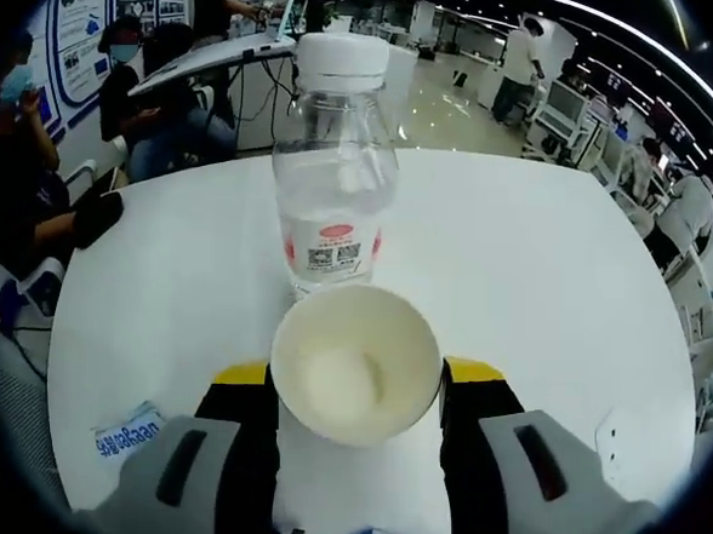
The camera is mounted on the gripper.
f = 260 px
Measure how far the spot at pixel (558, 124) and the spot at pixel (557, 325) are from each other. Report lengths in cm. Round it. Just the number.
247
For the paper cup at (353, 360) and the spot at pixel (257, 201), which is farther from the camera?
spot at pixel (257, 201)
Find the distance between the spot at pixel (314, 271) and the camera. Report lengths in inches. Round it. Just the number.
5
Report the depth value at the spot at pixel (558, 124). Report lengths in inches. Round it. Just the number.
59
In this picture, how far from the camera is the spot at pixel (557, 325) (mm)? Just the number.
200
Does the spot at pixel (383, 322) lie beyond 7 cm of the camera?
Yes.
